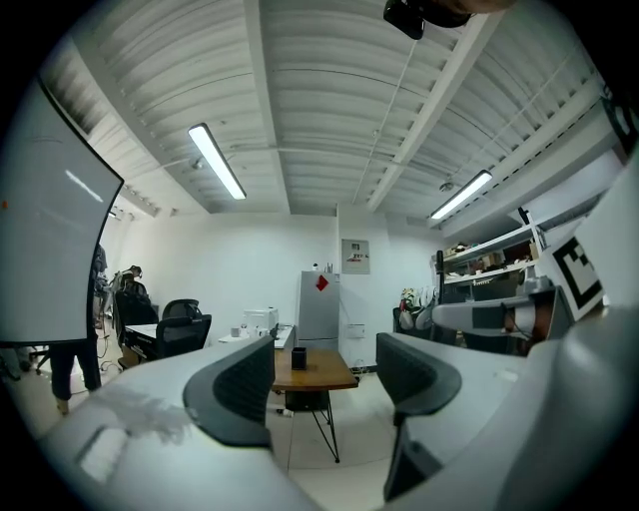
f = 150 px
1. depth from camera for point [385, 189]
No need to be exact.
194cm.
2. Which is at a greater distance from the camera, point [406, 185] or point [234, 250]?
Point [234, 250].
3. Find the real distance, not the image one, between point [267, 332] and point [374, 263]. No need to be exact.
182cm.
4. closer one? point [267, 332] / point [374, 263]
Point [267, 332].
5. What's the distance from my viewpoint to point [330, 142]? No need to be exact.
146cm.
